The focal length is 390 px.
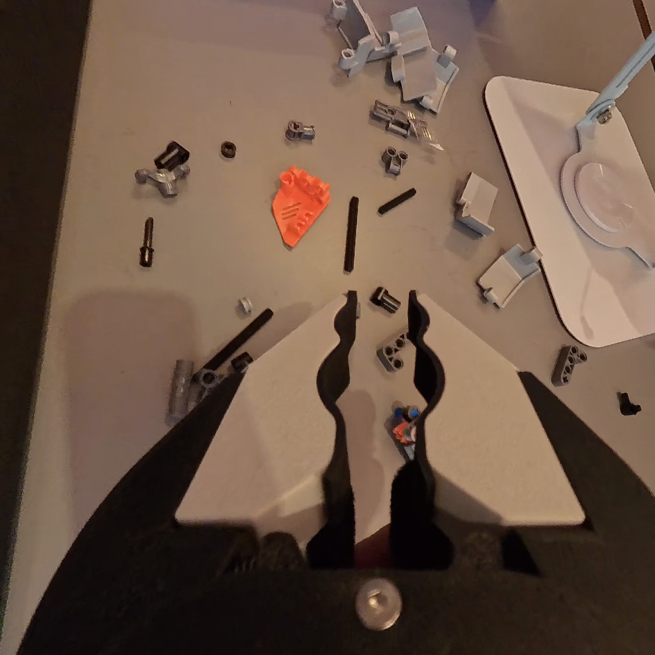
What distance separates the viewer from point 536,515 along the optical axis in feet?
0.192

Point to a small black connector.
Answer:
[385, 299]

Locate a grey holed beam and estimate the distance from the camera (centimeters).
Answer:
(393,352), 20.3 centimeters

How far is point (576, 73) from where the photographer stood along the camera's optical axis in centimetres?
33.6

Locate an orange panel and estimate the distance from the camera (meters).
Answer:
(300, 203), 0.220 meters

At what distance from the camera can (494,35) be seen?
0.315 meters

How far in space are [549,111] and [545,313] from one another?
184 millimetres

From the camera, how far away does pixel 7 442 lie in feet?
0.503

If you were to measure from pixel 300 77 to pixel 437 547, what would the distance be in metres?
0.275

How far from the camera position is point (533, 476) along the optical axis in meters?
0.064

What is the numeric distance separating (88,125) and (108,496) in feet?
0.637

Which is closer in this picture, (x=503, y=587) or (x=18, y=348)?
(x=503, y=587)

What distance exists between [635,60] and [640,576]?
0.342 m

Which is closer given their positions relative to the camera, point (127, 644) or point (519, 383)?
point (127, 644)

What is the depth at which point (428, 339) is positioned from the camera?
4.02 inches

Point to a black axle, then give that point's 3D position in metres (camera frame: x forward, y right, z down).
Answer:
(351, 233), at (0.221, 0.017, -0.053)

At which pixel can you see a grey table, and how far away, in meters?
[199,34], 0.235 meters

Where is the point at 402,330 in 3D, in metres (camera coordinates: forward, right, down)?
(0.211, 0.045, 0.002)

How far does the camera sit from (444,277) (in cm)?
23.4

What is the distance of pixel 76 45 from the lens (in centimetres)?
20.4

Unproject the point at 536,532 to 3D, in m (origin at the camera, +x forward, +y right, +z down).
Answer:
(0.057, 0.034, 0.032)

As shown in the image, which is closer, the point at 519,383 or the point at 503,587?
the point at 503,587
